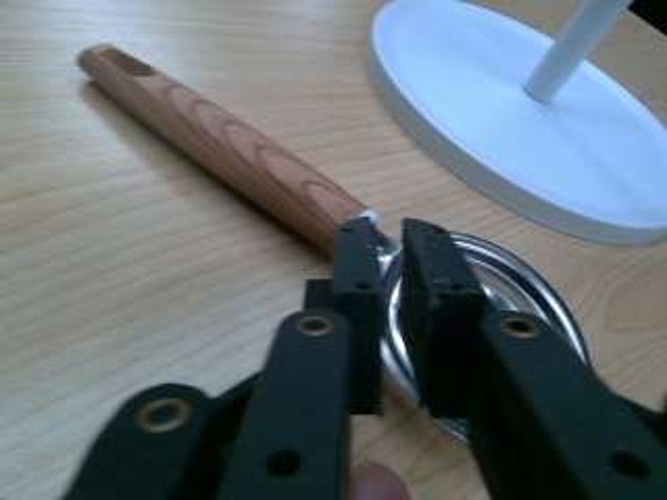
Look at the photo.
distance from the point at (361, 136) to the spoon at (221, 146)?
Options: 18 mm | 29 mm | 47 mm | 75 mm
75 mm
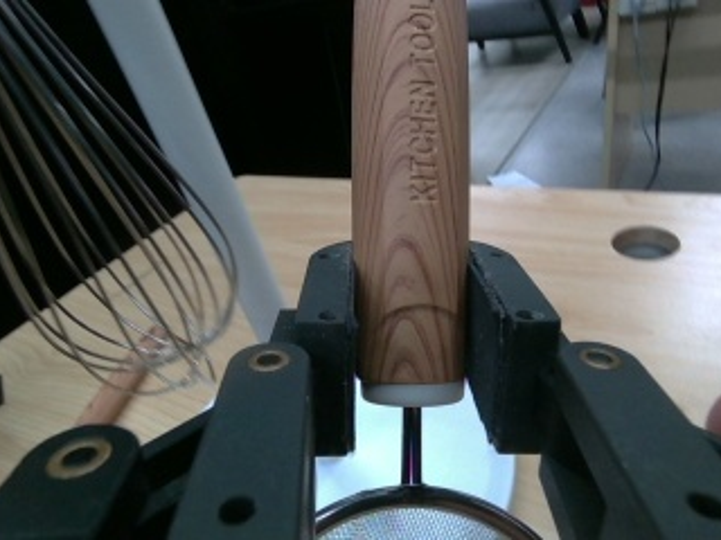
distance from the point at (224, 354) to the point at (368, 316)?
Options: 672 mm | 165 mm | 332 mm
332 mm
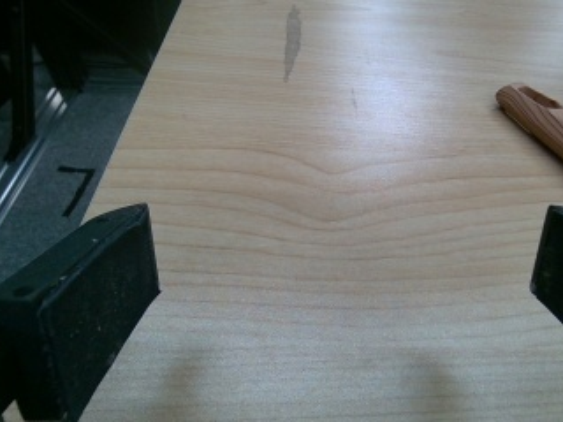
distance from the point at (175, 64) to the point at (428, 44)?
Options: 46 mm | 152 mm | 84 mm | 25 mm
152 mm
